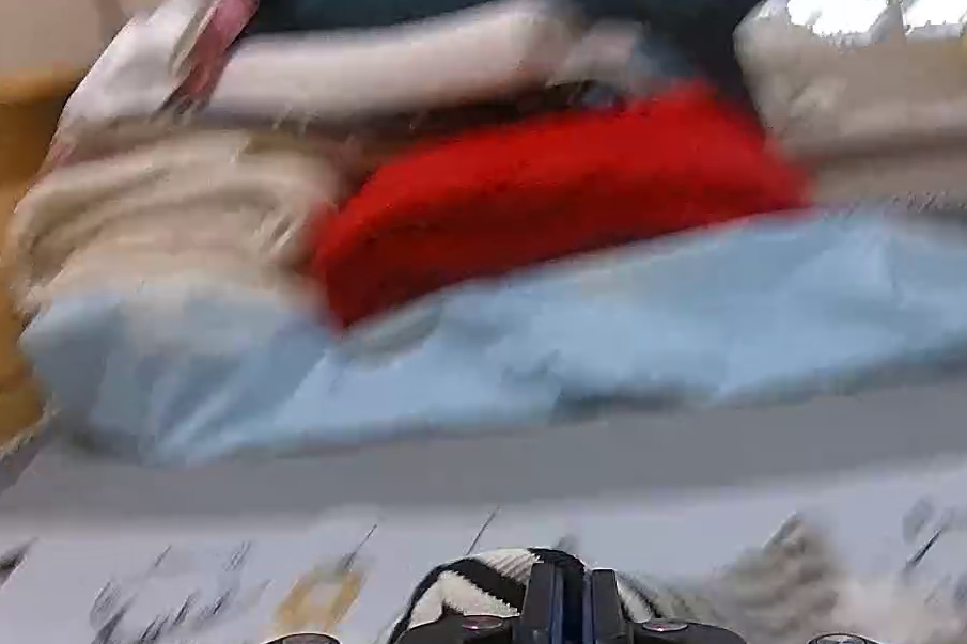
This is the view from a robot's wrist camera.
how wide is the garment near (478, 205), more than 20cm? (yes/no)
no

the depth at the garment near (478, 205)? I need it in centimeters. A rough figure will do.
79cm, roughly.

